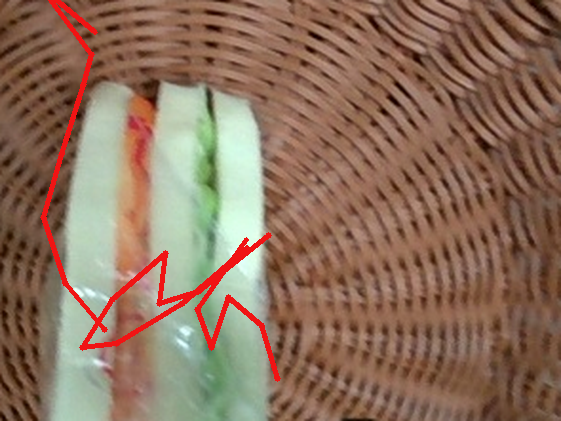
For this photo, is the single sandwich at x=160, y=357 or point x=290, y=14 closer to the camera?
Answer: the single sandwich at x=160, y=357
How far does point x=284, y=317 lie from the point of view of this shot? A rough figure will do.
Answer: around 24 cm
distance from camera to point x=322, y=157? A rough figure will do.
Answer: around 23 cm
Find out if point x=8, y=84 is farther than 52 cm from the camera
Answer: no
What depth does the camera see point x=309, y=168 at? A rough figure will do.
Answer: around 23 cm
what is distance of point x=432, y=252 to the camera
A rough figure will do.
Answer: around 25 cm
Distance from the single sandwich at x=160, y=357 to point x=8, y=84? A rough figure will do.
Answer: around 11 cm
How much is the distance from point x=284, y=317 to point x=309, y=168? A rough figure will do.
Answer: around 5 cm
